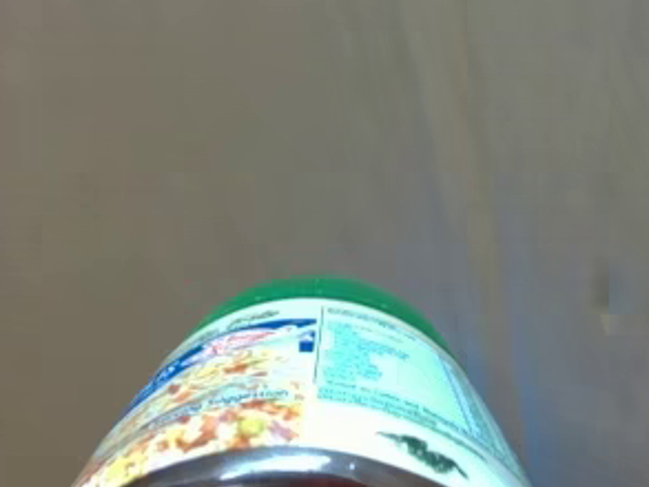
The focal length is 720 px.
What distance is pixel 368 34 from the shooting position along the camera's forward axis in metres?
0.196

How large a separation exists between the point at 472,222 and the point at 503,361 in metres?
0.050

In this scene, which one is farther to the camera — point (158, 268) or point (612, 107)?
point (158, 268)

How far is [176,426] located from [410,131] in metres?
0.142

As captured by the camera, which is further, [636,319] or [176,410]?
[636,319]

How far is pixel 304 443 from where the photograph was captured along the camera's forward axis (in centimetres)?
7.3

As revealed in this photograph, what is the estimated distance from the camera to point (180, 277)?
248 millimetres

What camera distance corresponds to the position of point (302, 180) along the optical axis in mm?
220

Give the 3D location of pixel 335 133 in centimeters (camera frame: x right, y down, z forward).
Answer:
(0.3, -3.2, 21.1)

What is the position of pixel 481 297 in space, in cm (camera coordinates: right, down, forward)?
(4.8, 1.7, 22.1)

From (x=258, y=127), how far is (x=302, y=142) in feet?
0.046

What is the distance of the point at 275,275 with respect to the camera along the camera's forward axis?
237 mm

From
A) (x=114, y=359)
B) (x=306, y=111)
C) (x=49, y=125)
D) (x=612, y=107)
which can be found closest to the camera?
(x=612, y=107)

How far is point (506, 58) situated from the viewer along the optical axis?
19.0 cm

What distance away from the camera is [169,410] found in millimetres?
83

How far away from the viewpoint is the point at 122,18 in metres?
0.213

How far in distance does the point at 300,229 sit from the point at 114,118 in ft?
0.223

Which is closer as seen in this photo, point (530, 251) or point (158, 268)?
point (530, 251)

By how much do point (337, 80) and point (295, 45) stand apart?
15mm

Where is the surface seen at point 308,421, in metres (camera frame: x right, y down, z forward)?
(-0.002, 0.019, 0.076)

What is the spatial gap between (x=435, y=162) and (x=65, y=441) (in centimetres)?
20.5

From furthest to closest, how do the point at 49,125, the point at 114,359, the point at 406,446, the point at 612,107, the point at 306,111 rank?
the point at 114,359 > the point at 49,125 > the point at 306,111 > the point at 612,107 > the point at 406,446

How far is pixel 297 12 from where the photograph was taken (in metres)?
0.199
